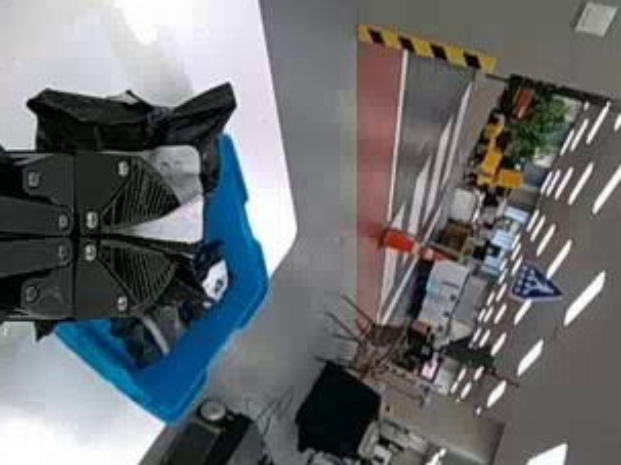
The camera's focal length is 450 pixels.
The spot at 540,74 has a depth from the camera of 88.0 in.
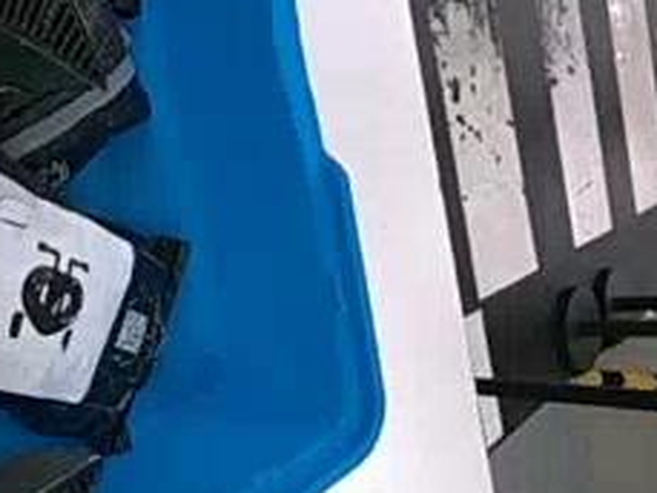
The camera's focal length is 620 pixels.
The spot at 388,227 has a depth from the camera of 15.1 in.
